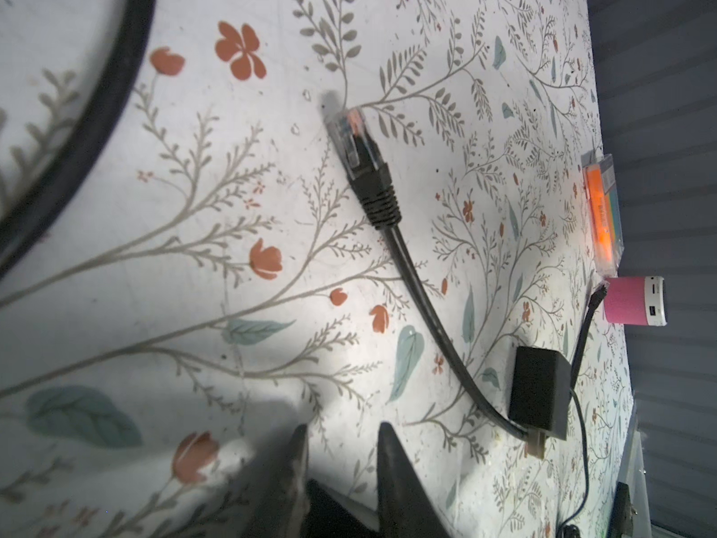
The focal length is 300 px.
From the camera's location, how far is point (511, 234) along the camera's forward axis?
0.231 m

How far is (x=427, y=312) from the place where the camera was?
0.478ft

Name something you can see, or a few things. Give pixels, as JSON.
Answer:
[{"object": "clear-tipped network plug", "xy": [358, 154]}]

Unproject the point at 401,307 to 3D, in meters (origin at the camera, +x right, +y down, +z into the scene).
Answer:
(0.019, 0.016, 0.138)

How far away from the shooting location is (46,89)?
6.0 cm

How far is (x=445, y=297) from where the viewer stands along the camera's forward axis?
164 mm

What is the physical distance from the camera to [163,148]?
7.5 cm

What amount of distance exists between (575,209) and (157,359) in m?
0.427

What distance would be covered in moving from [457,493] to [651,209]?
1.913ft

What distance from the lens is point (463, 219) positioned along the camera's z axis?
0.181 m

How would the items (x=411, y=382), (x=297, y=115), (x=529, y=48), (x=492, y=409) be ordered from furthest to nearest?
(x=529, y=48) → (x=492, y=409) → (x=411, y=382) → (x=297, y=115)

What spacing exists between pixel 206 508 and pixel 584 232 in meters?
0.454

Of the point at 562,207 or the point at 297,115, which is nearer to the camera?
the point at 297,115

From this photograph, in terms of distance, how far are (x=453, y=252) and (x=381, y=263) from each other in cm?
6.1

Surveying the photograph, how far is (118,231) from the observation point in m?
0.068

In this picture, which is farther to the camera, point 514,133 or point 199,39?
point 514,133

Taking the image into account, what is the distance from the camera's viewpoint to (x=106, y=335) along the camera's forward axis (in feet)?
0.214

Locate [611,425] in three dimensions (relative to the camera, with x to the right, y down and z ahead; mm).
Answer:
(347, 202, 435)
